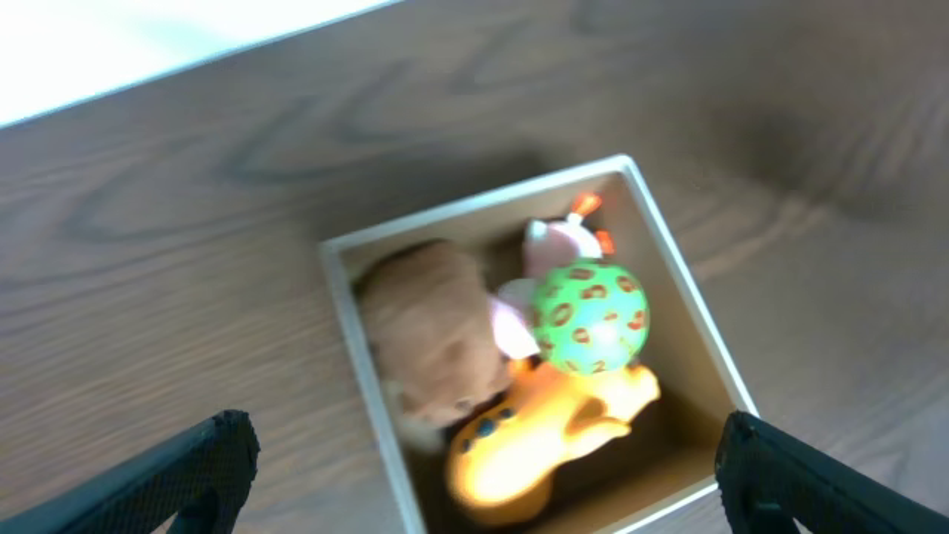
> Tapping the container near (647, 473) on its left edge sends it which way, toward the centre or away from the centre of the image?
away from the centre
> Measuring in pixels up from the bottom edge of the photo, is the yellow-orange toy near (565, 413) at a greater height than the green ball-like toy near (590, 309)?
no
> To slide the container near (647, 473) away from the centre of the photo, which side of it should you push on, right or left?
left
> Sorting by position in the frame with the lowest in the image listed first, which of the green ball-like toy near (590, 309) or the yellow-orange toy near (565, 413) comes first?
the yellow-orange toy
